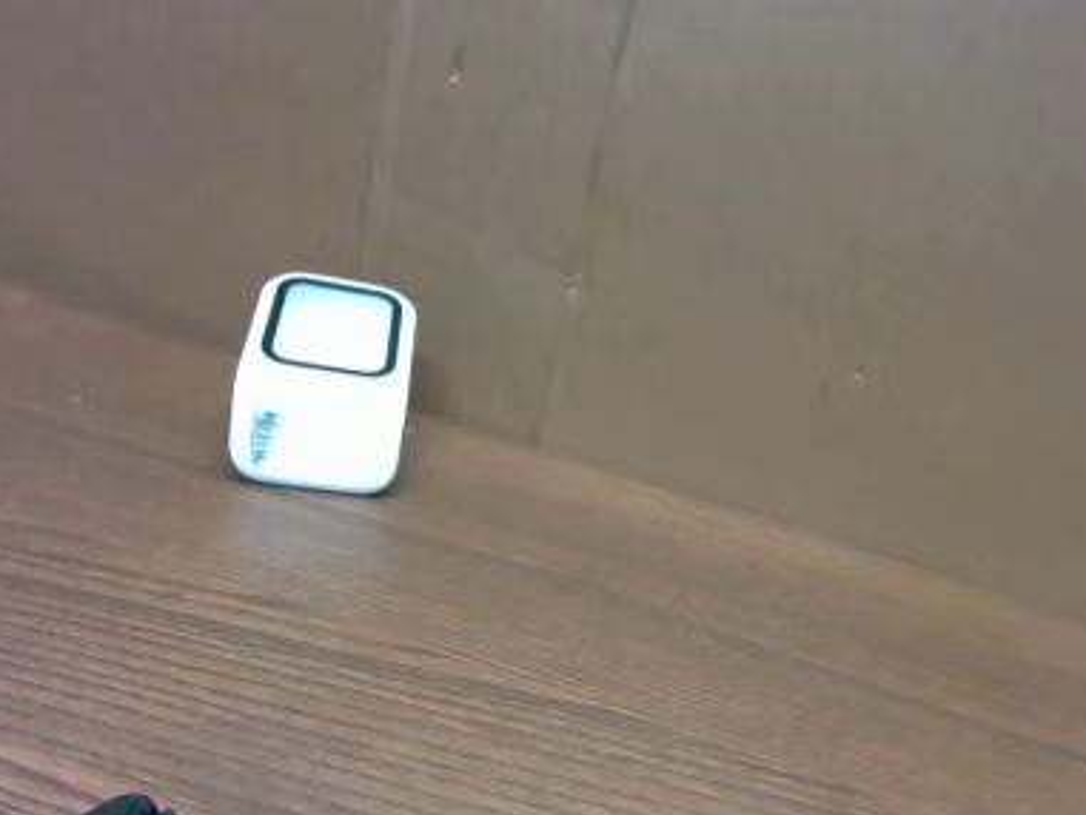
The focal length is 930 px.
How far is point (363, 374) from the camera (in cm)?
51.5
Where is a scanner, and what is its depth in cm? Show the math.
Position in the image: (323, 386)
Opposite edges: (237, 372), (409, 394)
Apparent span = √((409 - 237)² + (394 - 372)²) = 173 px
Real span ≈ 8.9 cm
Distance from the camera = focal length · real span / apparent span = 930 · 8.9 / 173 = 47.8 cm
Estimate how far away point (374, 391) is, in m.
0.51
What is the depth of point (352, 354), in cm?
52.3
